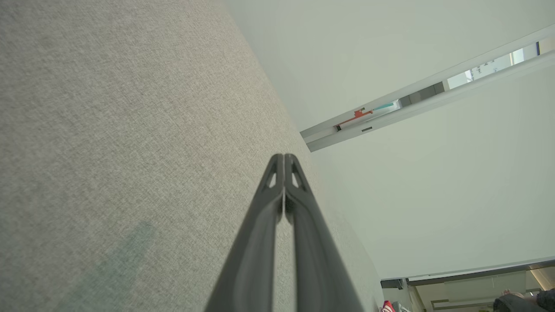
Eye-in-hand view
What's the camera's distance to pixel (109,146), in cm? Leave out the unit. 13.7
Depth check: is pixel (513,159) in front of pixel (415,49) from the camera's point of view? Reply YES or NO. NO
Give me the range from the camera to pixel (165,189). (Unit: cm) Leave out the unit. 16.0
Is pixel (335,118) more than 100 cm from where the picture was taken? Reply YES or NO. NO
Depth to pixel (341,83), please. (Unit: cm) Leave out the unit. 66.5
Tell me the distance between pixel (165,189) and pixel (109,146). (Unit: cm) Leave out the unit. 4.8
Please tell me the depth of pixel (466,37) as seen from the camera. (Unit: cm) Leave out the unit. 53.0
